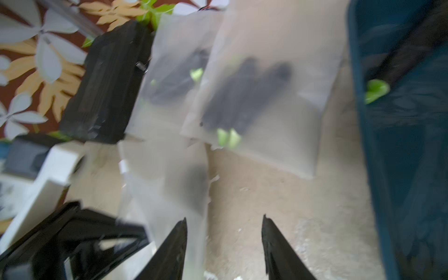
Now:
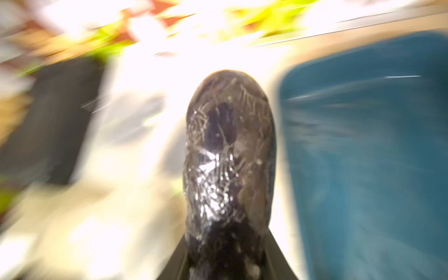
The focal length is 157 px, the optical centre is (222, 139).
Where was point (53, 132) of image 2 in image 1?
[103, 92]
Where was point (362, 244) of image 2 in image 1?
out of view
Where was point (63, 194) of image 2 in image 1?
[111, 151]
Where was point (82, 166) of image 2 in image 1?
[126, 126]
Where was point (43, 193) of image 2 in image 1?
[96, 150]
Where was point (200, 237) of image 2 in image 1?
moved
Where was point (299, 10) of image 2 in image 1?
out of view
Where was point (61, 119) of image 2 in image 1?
[110, 80]
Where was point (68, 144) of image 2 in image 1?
[115, 103]
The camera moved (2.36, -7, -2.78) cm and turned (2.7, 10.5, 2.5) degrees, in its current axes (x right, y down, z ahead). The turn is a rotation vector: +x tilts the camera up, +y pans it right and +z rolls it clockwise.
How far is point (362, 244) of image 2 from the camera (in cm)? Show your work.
In image 1: out of view, so can't triangulate
Depth ≈ 22.2 cm
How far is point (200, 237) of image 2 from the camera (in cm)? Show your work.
In image 1: it moved, so can't triangulate
Depth ≈ 6.1 cm
